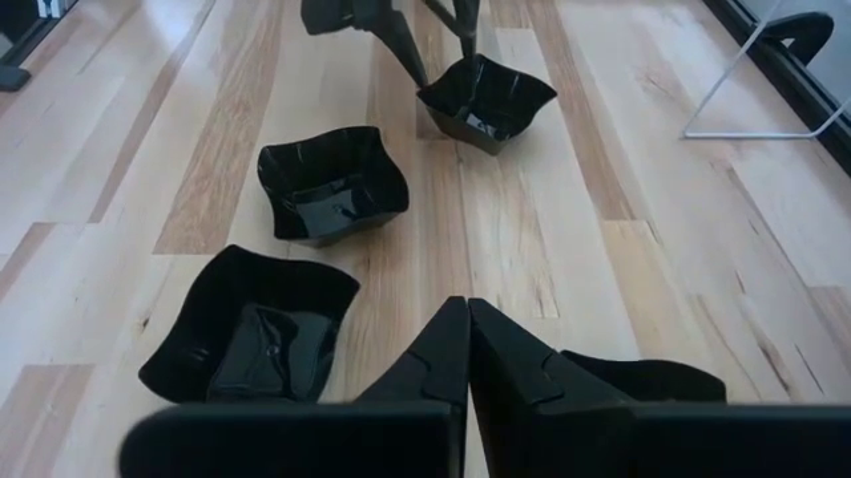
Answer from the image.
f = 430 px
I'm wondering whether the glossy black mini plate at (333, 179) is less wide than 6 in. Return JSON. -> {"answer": true}
